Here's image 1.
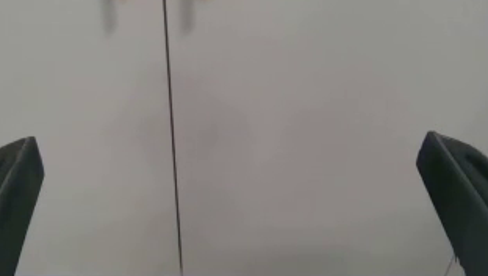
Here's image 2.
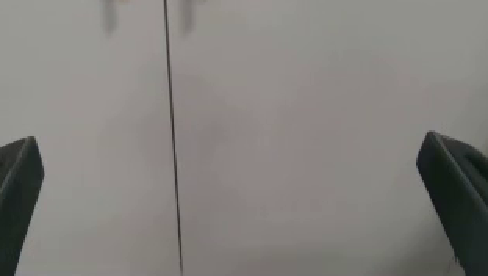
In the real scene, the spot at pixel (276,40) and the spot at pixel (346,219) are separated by 286 mm, point to point.
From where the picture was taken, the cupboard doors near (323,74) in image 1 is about 588 mm away.
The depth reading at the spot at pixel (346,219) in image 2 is 714 mm.
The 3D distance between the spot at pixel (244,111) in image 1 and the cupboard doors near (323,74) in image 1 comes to 99 mm.
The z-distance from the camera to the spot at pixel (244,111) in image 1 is 611 mm.
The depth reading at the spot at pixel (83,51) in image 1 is 555 mm.
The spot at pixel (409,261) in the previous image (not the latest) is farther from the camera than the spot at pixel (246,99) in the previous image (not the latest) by 168 mm.
